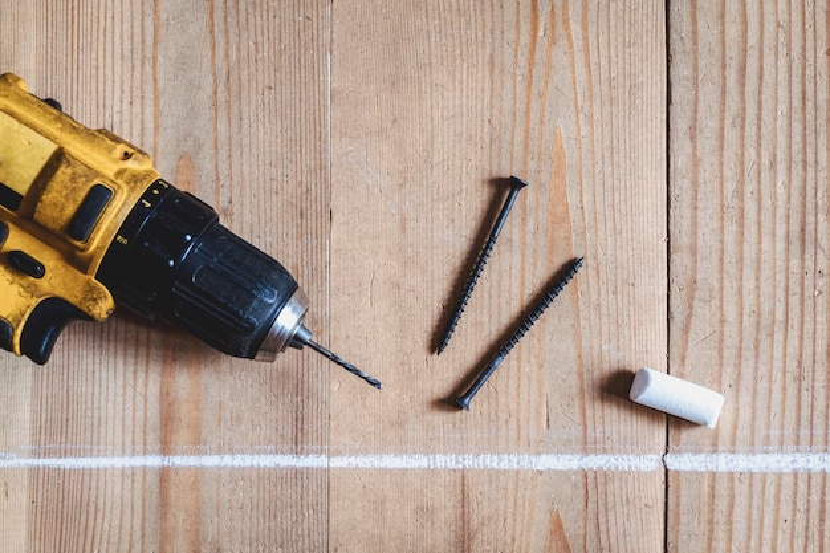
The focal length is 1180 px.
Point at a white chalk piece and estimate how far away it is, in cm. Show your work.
Position in the image: (676, 397)
Endpoints: (633, 383), (719, 411)
Size in the image = √((719 − 633)² + (411 − 383)²) = 90 px
True size ≈ 4.4 cm
Distance from the camera = focal length × true size ÷ size in the image = 1180 × 4.4 ÷ 90 = 57.7 cm
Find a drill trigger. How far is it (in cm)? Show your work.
Position in the image: (47, 328)
Endpoints: (25, 354), (66, 301)
Size in the image = √((66 − 25)² + (354 − 301)²) = 67 px
True size ≈ 3.1 cm
Distance from the camera = focal length × true size ÷ size in the image = 1180 × 3.1 ÷ 67 = 54.6 cm
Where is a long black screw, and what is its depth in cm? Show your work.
Position in the image: (483, 259)
Endpoints: (439, 354), (519, 178)
Size in the image = √((519 − 439)² + (354 − 178)²) = 193 px
True size ≈ 9.6 cm
Distance from the camera = focal length × true size ÷ size in the image = 1180 × 9.6 ÷ 193 = 58.7 cm
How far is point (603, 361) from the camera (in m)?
0.587
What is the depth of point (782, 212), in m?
0.587
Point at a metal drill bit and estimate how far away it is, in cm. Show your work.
Position in the image: (344, 364)
Endpoints: (306, 341), (382, 386)
Size in the image = √((382 − 306)² + (386 − 341)²) = 88 px
True size ≈ 4.3 cm
Distance from the camera = focal length × true size ÷ size in the image = 1180 × 4.3 ÷ 88 = 57.7 cm
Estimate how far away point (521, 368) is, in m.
0.588
